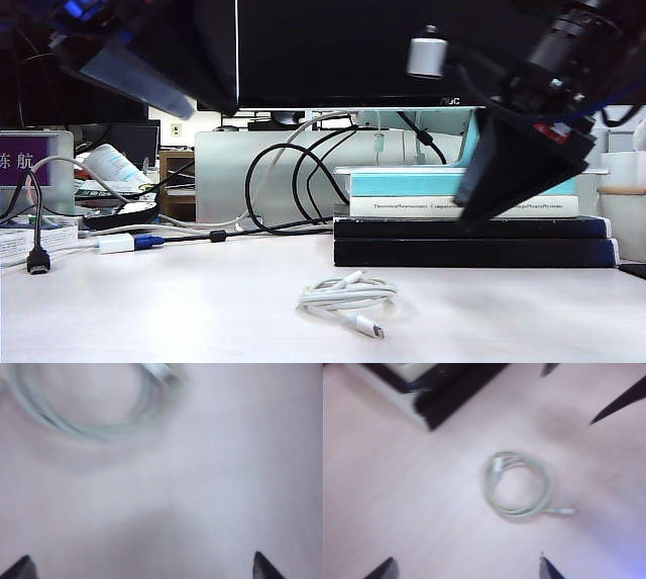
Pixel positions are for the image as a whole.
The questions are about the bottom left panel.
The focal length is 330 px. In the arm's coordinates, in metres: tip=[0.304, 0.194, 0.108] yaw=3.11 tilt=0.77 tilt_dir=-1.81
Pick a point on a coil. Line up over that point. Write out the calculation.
Coil: at (91, 369)
Going straight down, the gripper lands at: (133, 532)
Offset right in the image ≈ -0.027 m
Offset up in the image ≈ 0.084 m
Image right, in the arm's axes = (cos(yaw), sin(yaw)) = (cos(3.11), sin(3.11)) = (-1.000, 0.032)
Image up, in the arm's axes = (-sin(yaw), cos(yaw)) = (-0.032, -1.000)
Move = offset right × image right + offset up × image up = -0.027 × (-1.000, 0.032) + 0.084 × (-0.032, -1.000) = (0.024, -0.085) m
New position = tip + move = (0.304, 0.194) + (0.024, -0.085) = (0.328, 0.109) m
Distance to move = √(0.024² + (-0.085)²) = 0.088 m
Already lined up (within 0.02 m)? 0.088 ≥ 0.02, so no
